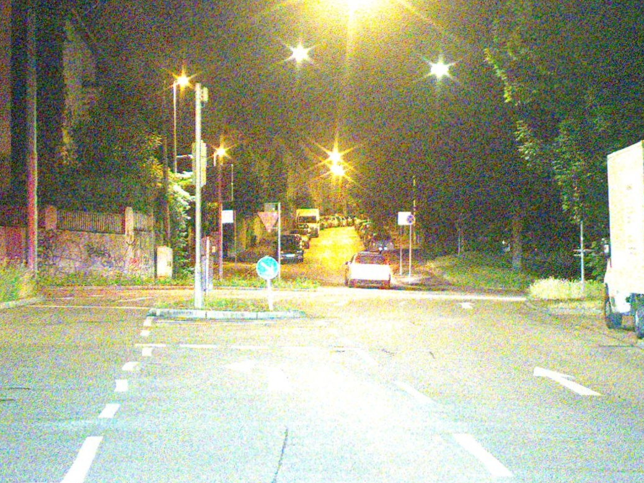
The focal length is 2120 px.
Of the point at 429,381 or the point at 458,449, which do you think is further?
the point at 429,381

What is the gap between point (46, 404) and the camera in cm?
1932

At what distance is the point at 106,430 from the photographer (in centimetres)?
1680

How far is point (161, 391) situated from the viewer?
20.8m

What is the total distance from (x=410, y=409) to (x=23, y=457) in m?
5.29

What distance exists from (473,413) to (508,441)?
2428 millimetres

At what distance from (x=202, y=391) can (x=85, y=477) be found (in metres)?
7.35

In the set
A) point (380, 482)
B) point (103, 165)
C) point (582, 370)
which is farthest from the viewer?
point (103, 165)

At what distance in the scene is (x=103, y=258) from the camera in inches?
2804

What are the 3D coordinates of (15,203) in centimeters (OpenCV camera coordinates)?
(-988, -120, 6863)

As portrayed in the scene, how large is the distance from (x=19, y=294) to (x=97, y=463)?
2837 cm

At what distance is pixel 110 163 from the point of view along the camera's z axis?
76.7 meters

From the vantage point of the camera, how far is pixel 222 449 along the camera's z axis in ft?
51.0

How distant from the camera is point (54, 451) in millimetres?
15148

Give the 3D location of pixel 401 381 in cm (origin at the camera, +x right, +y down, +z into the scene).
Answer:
(86, 150, 2294)

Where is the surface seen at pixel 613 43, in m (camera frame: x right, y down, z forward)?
(5.77, -3.88, 41.90)

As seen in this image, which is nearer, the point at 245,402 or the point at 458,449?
the point at 458,449

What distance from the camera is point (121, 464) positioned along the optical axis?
14.4 metres

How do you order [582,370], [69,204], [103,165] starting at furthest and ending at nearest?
[103,165] → [69,204] → [582,370]

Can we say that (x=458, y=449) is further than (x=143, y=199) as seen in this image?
No

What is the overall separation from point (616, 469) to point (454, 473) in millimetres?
1170

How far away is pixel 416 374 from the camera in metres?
24.3

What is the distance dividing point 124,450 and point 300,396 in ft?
17.7
